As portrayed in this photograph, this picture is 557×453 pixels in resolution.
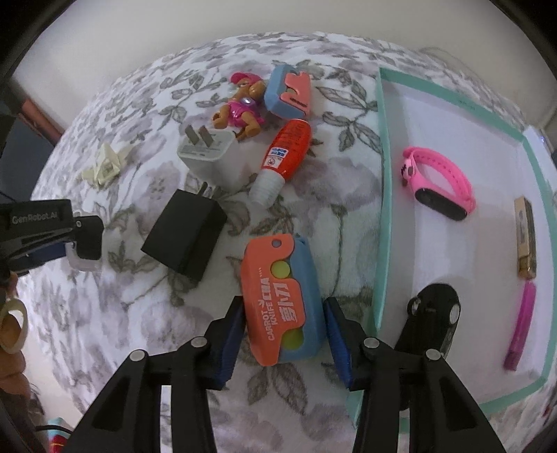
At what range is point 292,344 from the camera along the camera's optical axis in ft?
0.314

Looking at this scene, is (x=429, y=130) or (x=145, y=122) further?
(x=145, y=122)

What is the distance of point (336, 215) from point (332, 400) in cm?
12.3

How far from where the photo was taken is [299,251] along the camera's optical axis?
0.113 meters

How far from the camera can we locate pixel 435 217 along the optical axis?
4.99 inches

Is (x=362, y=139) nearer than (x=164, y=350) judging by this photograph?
No

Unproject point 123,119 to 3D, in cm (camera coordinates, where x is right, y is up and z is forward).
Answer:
(-26.7, 21.1, 23.7)

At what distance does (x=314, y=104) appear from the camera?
6.87 inches

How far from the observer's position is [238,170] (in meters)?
0.142

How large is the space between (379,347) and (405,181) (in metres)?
0.119

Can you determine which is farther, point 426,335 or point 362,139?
point 362,139

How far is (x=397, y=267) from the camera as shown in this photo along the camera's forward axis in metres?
0.123

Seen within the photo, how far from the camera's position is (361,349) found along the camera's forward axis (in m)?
0.072

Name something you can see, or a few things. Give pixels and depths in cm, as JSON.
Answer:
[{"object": "pink wristband", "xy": [439, 181], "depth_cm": 13.4}, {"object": "red glue tube", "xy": [285, 153], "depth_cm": 13.8}, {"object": "white plug adapter", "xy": [209, 150], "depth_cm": 12.2}, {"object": "teal tray", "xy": [388, 196], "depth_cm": 11.3}, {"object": "black charger", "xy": [186, 233], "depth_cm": 12.1}]

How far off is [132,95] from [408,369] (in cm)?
52.7

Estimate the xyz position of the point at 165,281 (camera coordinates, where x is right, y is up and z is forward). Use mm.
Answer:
(-89, -27, 144)

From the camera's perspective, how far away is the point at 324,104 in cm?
17.3

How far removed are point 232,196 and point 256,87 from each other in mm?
106
